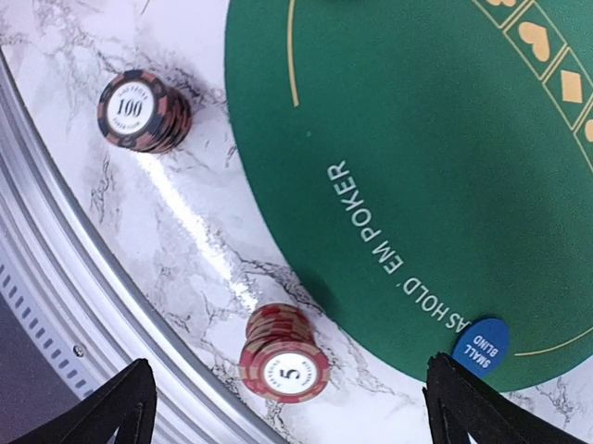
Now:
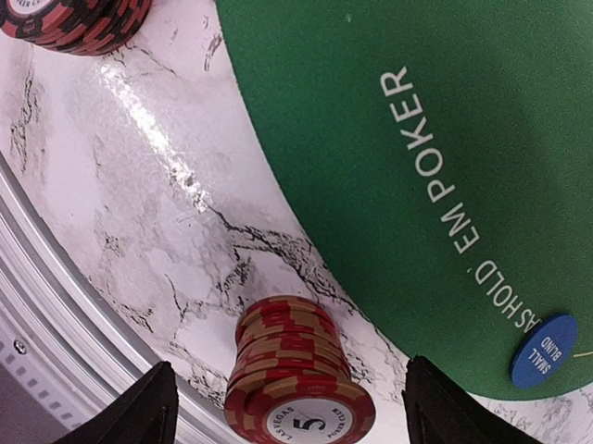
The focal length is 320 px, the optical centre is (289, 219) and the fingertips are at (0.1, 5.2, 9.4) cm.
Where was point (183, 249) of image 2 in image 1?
[213, 274]
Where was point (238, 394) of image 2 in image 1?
[247, 354]
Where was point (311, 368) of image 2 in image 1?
[289, 336]
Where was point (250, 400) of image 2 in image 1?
[254, 357]
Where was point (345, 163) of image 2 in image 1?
[308, 221]
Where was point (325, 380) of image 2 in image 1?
[296, 342]
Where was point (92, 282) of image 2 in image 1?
[148, 298]
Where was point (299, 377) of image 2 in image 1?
[281, 340]
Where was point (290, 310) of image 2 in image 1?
[279, 311]
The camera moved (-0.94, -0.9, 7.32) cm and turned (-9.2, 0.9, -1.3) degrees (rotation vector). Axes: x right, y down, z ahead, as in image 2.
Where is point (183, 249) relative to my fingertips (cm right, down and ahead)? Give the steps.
In image 1: (213, 274)
Lens distortion: too large to triangulate
Depth by eye ≈ 11.1 cm
Right of the camera = (x - centre x) × depth / focal length = (183 - 289) × 11.1 / 320 = -3.7 cm
Down from the camera = (y - centre y) × depth / focal length = (249 - 219) × 11.1 / 320 = 1.0 cm
Offset = (right, down, depth) - fingertips = (-3.7, 1.0, 11.1) - (0.1, 5.2, 9.4) = (-3.8, -4.2, 1.7) cm
If I closed now, would that point be between the fingertips? no
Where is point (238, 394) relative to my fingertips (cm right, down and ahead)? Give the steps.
In image 1: (247, 354)
Lens distortion: large, but it has little effect on this depth
Without the rotation = (247, 354) rotated by (9.2, -0.9, 1.3) degrees = (242, 296)
Disparity in y = 296 - 394 = -98 px
Pixels from centre = 296 - 219 = 77 px
Depth = (focal length × move down - pixels from centre × move ahead) / disparity = (320 × (-0.9) - 77 × 7.32) / (-98) = (-288 - 563.64) / (-98) = -851.64 / (-98) = 8.7 cm
Right of the camera ≈ -1.5 cm
Down from the camera ≈ 5.3 cm
Offset = (right, down, depth) - fingertips = (-1.5, 5.3, 8.7) - (0.1, 5.2, 9.4) = (-1.6, 0.1, -0.7) cm
If I closed now, would that point be between the fingertips? yes
